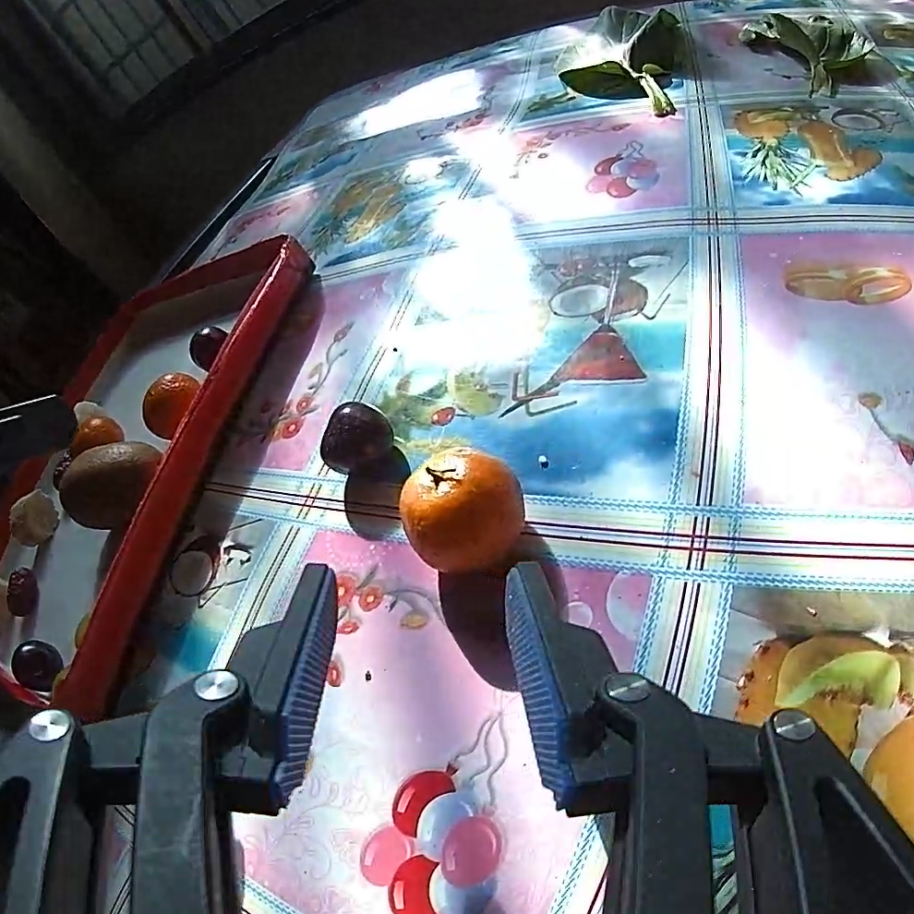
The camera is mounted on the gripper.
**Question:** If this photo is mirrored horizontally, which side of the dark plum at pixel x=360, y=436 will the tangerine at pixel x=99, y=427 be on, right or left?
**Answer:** right

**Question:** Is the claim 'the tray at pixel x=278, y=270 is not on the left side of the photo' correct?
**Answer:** no

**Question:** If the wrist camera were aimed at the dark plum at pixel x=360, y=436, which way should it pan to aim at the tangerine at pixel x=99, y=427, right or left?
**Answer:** left

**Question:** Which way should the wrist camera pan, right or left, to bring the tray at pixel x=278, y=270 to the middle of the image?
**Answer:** left

